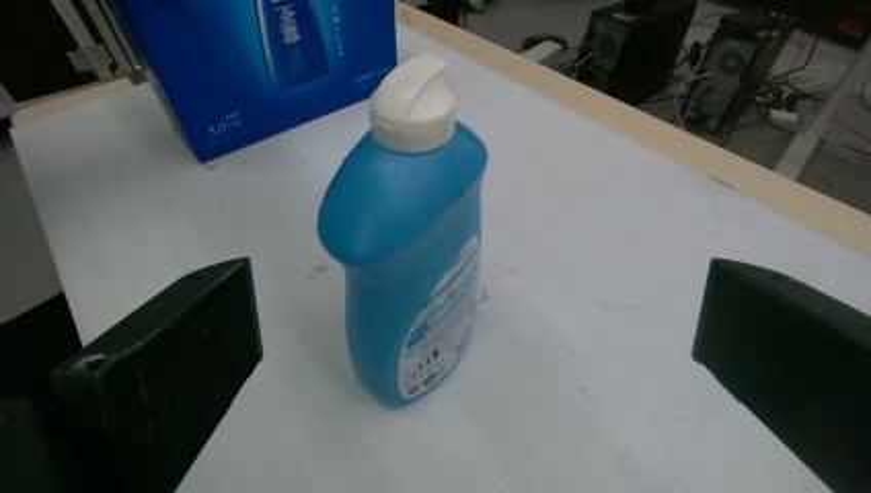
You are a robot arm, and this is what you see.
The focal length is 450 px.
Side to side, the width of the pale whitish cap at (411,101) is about 33 millimetres.
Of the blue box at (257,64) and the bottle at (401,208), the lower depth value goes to the bottle.
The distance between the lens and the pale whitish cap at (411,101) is 166 millimetres.
